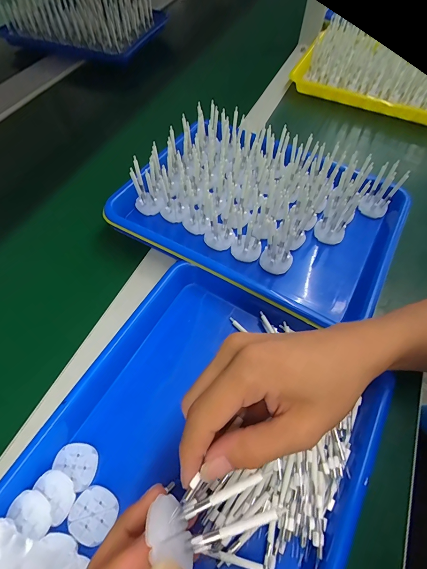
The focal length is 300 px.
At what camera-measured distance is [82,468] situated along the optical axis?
0.839ft

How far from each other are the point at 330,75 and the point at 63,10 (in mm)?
585

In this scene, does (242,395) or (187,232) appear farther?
(187,232)

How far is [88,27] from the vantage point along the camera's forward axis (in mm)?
632

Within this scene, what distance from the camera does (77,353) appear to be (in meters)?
0.32

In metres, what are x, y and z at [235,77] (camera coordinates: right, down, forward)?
(0.075, -0.717, 1.041)

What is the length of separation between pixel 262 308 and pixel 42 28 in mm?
803

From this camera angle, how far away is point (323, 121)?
570 millimetres

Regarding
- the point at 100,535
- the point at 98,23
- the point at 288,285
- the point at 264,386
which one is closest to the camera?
the point at 264,386

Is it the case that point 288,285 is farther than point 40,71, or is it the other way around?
point 40,71

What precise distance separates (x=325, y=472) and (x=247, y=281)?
7.09 inches

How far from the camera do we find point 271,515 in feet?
0.77

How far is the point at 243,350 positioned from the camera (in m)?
0.17

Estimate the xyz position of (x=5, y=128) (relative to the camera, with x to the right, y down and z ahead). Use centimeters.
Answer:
(-39.7, -29.9, 57.6)

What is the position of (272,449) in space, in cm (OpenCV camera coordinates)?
(3.2, 8.9, 16.3)

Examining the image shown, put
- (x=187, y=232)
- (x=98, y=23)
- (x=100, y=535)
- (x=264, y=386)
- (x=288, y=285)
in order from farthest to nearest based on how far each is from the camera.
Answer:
(x=98, y=23) → (x=187, y=232) → (x=288, y=285) → (x=100, y=535) → (x=264, y=386)

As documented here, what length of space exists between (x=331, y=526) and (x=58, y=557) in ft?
0.66

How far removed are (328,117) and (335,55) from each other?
15.1cm

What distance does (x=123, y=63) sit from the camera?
2.064 feet

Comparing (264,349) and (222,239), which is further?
(222,239)

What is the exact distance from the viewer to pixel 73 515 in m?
0.24

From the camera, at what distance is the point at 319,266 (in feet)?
1.18

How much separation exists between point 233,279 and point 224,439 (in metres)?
0.18
